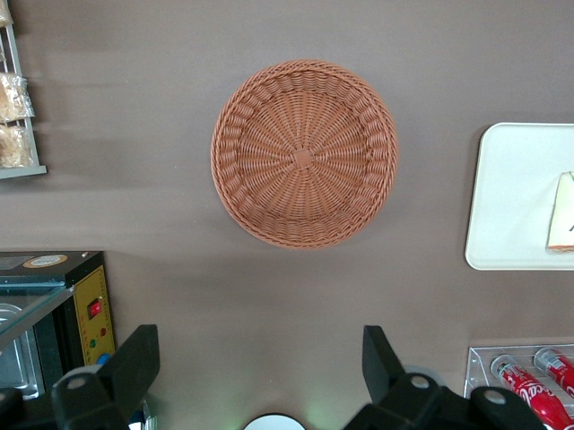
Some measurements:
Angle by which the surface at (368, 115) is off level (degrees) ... 62°
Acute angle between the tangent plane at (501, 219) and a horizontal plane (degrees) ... 0°
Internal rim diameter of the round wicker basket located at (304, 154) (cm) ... 27.4 centimeters
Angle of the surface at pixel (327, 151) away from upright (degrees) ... 88°
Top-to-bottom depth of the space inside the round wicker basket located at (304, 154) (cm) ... 4.4 centimeters
